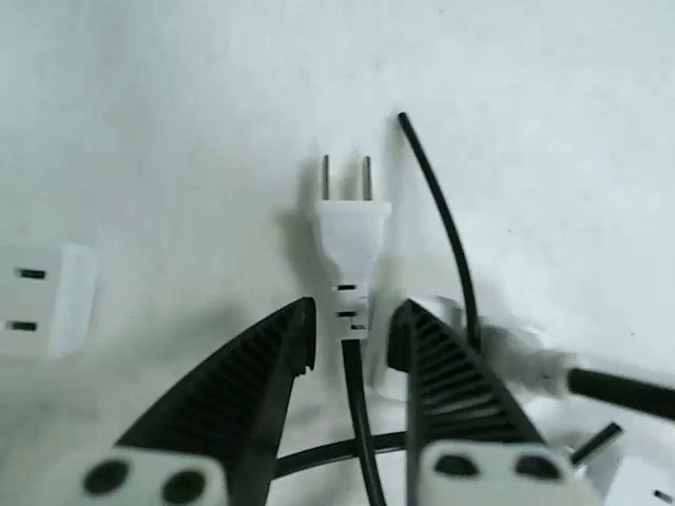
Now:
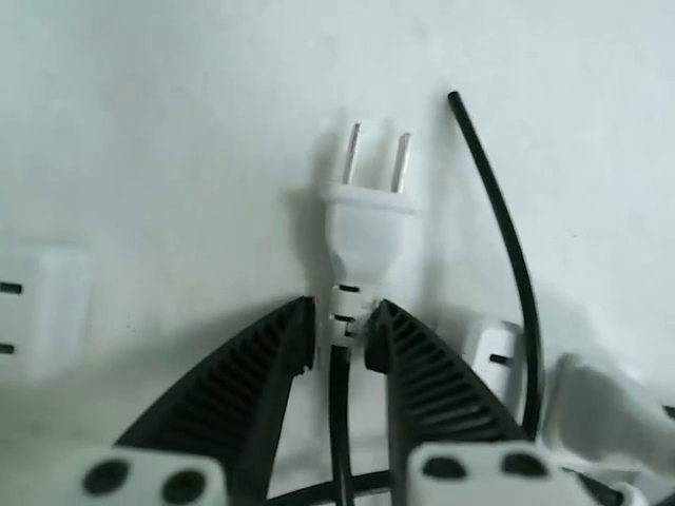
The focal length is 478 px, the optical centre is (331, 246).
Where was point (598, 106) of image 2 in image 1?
[524, 124]
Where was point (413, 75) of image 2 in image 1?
[370, 101]
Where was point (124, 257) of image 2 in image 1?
[128, 258]
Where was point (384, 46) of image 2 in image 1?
[344, 78]
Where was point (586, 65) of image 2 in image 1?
[513, 90]
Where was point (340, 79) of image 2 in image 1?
[308, 105]
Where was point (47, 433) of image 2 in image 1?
[61, 414]
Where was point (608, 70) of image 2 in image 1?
[531, 93]
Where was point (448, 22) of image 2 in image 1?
[397, 57]
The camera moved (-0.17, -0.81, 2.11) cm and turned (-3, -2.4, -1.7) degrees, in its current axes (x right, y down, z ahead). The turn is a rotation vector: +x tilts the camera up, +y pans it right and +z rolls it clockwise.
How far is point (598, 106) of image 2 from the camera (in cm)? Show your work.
Same point in image 1: (524, 124)
Lens distortion: small
Corrected for the turn = (524, 124) rotated by (3, 2.4, 1.7) degrees = (555, 101)
Shift in x = 555 − 598 = -43 px
Pixels from centre = 555 − 331 = 224 px
Depth = (focal length × move right − pixels from centre × move ahead) / shift = (478 × (-0.17) − 224 × 2.11) / (-43) = (-81.26 − 472.64) / (-43) = -553.9 / (-43) = 12.9 cm
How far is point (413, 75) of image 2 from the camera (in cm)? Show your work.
Same point in image 1: (370, 101)
Lens distortion: small
Corrected for the turn = (370, 101) rotated by (3, 2.4, 1.7) degrees = (396, 74)
Shift in x = 396 − 413 = -17 px
Pixels from centre = 396 − 331 = 65 px
Depth = (focal length × move right − pixels from centre × move ahead) / shift = (478 × (-0.17) − 65 × 2.11) / (-17) = (-81.26 − 137.15) / (-17) = -218.41 / (-17) = 12.8 cm
